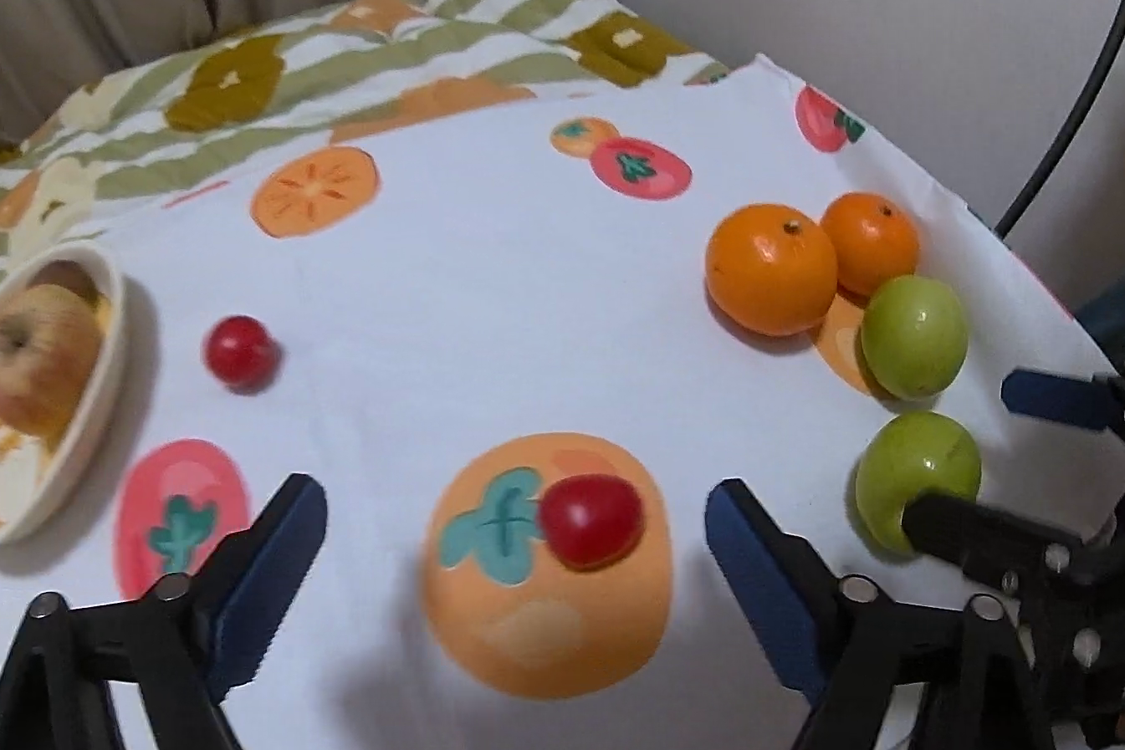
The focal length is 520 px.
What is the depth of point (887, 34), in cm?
52.9
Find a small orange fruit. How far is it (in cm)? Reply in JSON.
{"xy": [769, 257], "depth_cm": 18.7}
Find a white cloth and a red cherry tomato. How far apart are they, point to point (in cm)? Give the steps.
White cloth: pixel (500, 298), depth: about 23.3 cm
Red cherry tomato: pixel (593, 522), depth: about 15.3 cm
Offset across the image: about 8.2 cm
Depth offset = 23.3 - 15.3 = 8.0 cm
Distance = sqrt(offset across the image^2 + depth offset^2) = sqrt(8.2^2 + 8.0^2) = 11.5 cm
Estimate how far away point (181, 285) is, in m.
0.247
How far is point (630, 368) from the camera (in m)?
0.211
